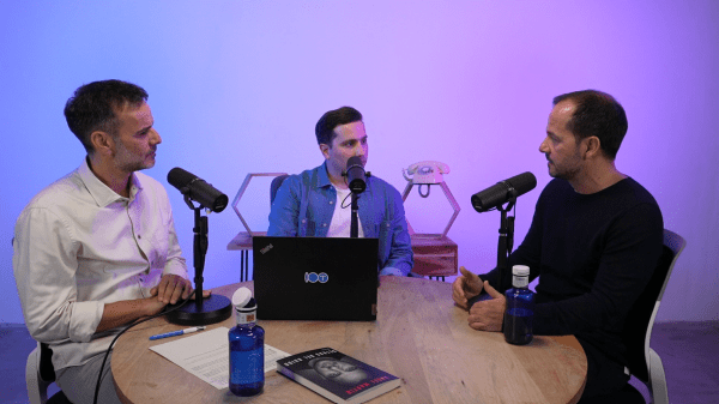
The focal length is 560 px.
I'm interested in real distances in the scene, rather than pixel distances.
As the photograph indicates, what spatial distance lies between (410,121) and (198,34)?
1564 millimetres

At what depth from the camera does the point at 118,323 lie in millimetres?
1573

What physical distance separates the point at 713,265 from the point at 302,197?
128 inches

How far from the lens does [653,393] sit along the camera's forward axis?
1660mm

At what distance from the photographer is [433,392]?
117cm

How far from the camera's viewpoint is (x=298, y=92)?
3.88 metres

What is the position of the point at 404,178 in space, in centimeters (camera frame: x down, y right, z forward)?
(-16, 30, 375)

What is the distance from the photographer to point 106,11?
3.72 metres

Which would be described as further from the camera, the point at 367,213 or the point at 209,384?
the point at 367,213

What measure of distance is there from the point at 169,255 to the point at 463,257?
8.10ft

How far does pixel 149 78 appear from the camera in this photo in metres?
3.78

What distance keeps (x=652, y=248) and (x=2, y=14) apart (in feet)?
13.4

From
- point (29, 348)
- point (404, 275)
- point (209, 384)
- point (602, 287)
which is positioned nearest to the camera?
point (209, 384)

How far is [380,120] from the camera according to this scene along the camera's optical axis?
12.8ft

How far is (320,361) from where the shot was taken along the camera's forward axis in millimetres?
1255

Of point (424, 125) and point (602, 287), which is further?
point (424, 125)

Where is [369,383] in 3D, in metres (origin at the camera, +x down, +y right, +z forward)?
(0.37, 0.02, 1.16)

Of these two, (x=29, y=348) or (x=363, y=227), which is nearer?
(x=363, y=227)

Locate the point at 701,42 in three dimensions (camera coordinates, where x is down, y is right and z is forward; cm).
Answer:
(-111, 238, 389)

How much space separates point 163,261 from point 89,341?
0.46 metres

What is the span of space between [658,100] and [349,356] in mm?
3533

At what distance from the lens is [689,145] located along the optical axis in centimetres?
397

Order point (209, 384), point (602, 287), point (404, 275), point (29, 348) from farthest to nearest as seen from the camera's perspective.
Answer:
point (29, 348) → point (404, 275) → point (602, 287) → point (209, 384)
